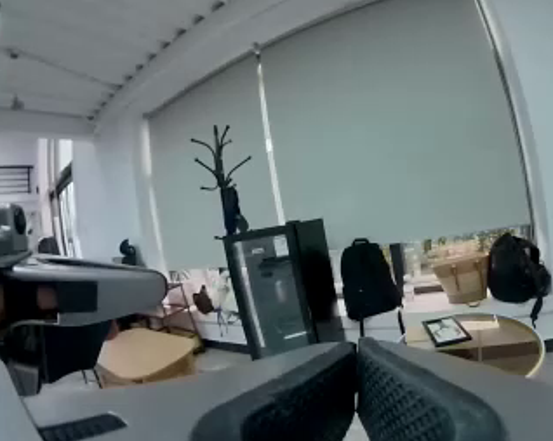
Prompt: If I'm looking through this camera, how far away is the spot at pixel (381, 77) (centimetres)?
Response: 161.8 cm

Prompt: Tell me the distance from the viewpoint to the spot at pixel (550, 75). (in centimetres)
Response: 82.1 cm

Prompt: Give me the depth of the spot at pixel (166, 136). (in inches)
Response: 122.1 in

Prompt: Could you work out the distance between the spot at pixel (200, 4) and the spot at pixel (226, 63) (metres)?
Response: 0.610 m

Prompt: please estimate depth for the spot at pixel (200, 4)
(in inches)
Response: 80.6 in

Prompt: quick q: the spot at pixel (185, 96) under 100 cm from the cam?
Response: no

